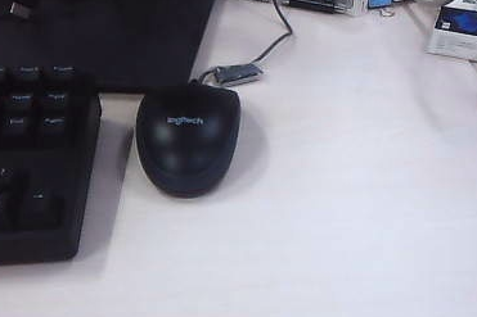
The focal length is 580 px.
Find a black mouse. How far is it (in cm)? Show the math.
Pixel: (188, 123)
Opposite edges: (137, 129), (234, 148)
Span in pixels = sqrt((234 - 137)**2 + (148 - 129)**2) = 99 px
Real span ~ 5.6 cm
Depth = focal length * real span / span in pixels = 580 * 5.6 / 99 = 32.8 cm
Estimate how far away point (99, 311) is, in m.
0.262
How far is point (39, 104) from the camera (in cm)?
32.6
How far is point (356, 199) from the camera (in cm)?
33.3
